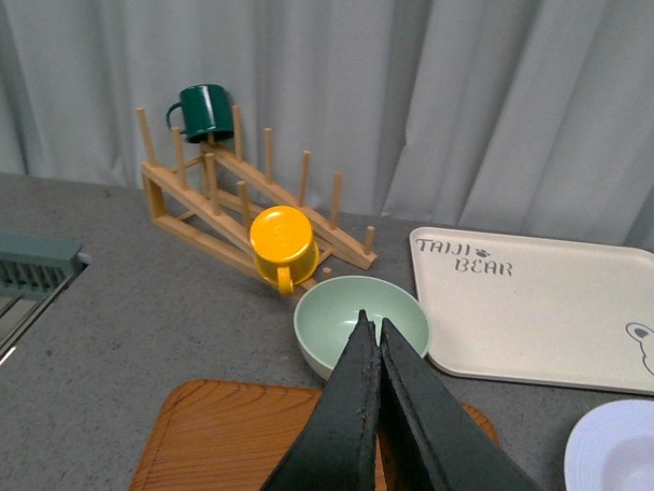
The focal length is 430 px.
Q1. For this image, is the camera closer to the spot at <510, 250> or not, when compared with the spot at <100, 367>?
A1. nope

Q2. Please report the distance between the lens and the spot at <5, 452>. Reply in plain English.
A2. Around 34.8 centimetres.

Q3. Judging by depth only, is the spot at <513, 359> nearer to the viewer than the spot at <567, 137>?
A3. yep

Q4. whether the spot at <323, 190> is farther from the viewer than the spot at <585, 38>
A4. yep

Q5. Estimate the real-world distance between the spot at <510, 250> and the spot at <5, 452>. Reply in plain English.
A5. Estimated: 65.5 centimetres.

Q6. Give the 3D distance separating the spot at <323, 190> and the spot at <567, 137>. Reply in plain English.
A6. ~36.6 centimetres

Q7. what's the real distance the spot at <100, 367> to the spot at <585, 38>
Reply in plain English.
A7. Around 66.9 centimetres, point to point.

